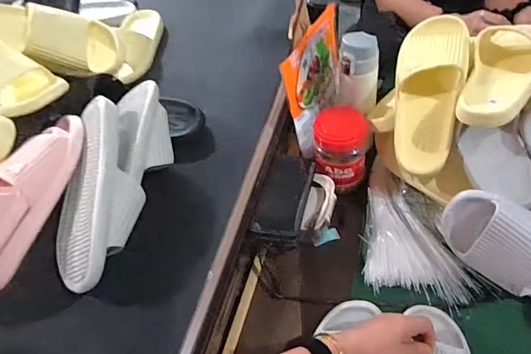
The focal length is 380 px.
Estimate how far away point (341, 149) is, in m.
0.620
